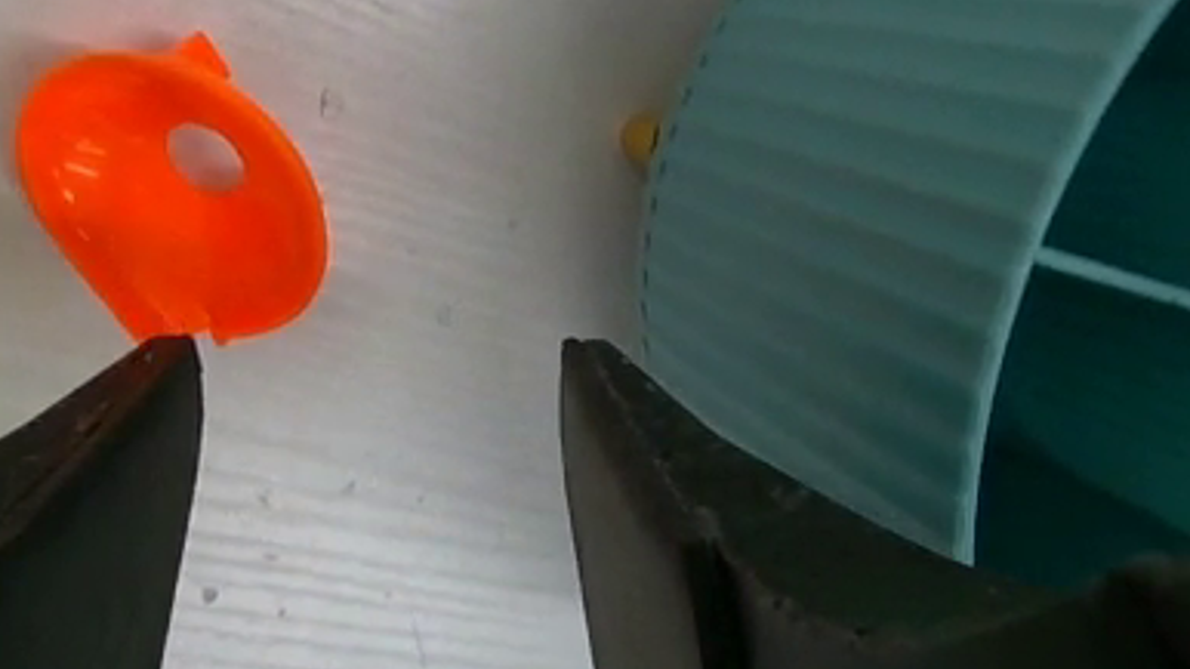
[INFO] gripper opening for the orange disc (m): 0.05
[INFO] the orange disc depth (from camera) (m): 0.18
